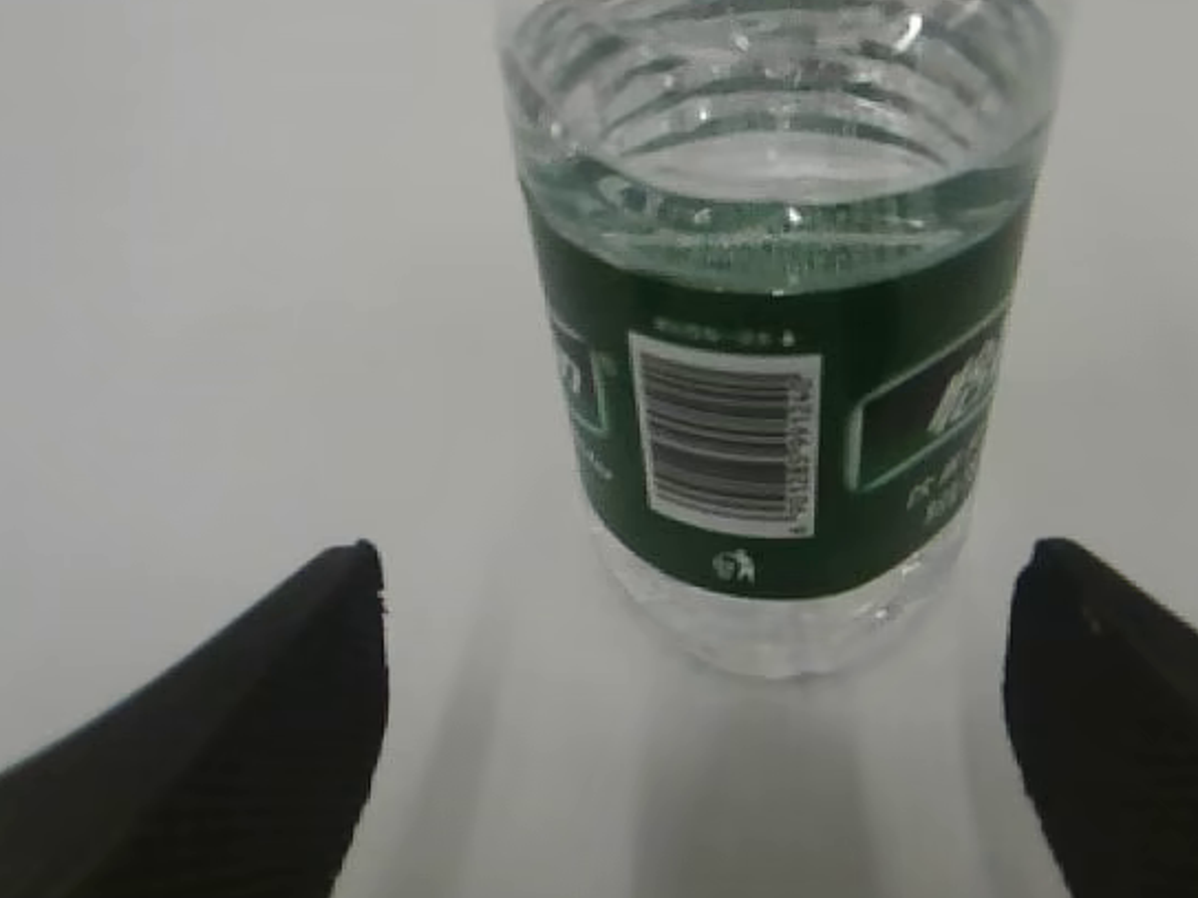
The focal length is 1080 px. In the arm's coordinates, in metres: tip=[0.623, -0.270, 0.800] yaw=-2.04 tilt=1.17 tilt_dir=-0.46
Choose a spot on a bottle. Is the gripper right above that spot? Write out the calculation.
Bottle: pixel (786, 303)
Where the gripper would land: (692, 738)
Gap right in the image ≈ 0.011 m
Gap up in the image ≈ 0.013 m
Image right, in the arm's axes = (cos(yaw), sin(yaw)) = (cos(-2.04), sin(-2.04)) = (-0.452, -0.892)
Image up, in the arm's axes = (-sin(yaw), cos(yaw)) = (0.892, -0.452)
Move = gap right * image right + gap up * image up = 0.011 * (-0.452, -0.892) + 0.013 * (0.892, -0.452) = (0.007, -0.016) m
Goal = tip + move = (0.623, -0.270) + (0.007, -0.016) = (0.630, -0.286) m
Distance to move = sqrt(0.007^2 + (-0.016)^2) = 0.017 m
Lined up (within 0.02 m)? 0.017 < 0.02, so yes
